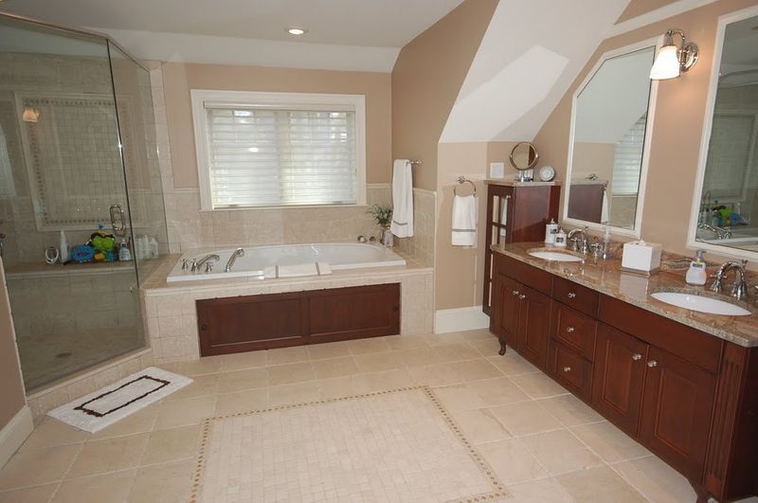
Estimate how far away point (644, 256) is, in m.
2.490
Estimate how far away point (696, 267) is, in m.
2.248
